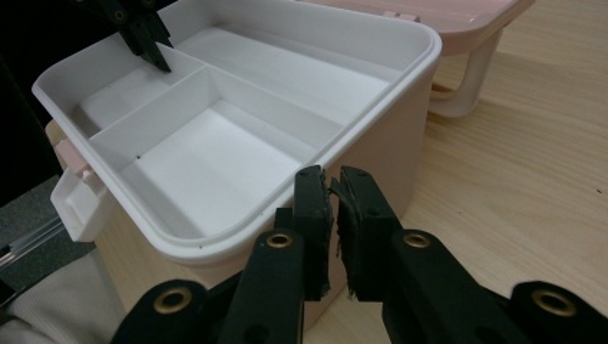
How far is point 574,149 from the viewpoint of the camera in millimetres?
245

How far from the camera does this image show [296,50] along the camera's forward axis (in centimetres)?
22.5

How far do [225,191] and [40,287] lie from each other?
324 mm

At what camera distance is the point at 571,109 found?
0.272 meters

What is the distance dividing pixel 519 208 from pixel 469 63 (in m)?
0.113

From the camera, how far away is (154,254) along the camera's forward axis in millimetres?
256

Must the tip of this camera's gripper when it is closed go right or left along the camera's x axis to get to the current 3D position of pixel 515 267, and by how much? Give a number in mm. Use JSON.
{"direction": "right", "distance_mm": 127}

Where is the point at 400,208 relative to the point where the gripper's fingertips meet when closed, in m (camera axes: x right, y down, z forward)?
(0.060, 0.020, 0.108)

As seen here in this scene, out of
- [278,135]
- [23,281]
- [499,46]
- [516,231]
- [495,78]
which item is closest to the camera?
[278,135]

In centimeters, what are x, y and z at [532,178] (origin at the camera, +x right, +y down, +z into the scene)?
(17.5, 0.5, 23.6)

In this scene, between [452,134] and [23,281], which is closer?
[452,134]

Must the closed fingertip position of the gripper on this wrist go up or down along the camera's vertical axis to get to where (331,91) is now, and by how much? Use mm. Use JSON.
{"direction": "up", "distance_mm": 56}

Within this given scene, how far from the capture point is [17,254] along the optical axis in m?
1.123

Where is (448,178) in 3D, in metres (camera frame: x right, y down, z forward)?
(0.116, 0.006, 0.250)

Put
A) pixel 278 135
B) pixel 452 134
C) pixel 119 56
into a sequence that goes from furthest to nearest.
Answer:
pixel 452 134
pixel 119 56
pixel 278 135

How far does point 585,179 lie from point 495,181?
60 millimetres

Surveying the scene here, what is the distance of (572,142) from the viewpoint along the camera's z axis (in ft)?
0.818

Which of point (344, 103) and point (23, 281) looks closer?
point (344, 103)

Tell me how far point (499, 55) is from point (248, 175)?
32.7cm

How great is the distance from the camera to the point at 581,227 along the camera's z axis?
0.675ft

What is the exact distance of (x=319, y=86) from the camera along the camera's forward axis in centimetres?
19.5

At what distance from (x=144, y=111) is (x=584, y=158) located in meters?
0.315

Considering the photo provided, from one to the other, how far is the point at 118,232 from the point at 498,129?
0.349 metres

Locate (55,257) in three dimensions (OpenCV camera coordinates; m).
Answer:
(-0.872, 0.301, 1.086)

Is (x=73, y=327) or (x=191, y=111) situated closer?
(x=191, y=111)

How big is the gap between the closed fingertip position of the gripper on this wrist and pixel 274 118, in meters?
0.082

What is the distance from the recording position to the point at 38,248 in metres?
1.125
